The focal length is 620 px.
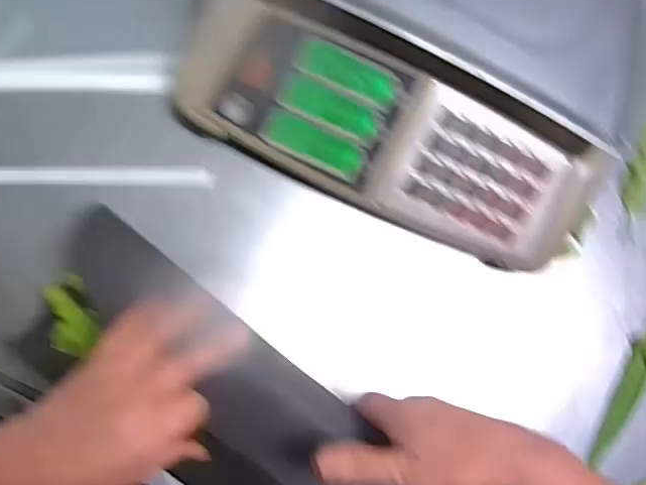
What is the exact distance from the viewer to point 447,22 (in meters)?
0.424

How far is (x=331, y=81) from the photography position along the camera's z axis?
1.471ft

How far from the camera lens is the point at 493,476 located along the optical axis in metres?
0.319

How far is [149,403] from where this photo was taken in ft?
1.039

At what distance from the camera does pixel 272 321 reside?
50.7 cm

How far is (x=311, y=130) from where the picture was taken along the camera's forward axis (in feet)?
1.514

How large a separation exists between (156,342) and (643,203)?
1.571 feet

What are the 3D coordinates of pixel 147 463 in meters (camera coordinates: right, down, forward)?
(-0.099, 0.129, 0.334)

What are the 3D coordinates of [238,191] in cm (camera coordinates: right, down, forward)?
(-6.6, -4.0, 47.9)

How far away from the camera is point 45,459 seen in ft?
0.989

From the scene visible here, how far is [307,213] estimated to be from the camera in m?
0.488

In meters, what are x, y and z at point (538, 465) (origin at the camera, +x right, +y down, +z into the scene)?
(0.123, 0.122, 0.316)

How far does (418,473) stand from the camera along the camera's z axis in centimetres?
32.7
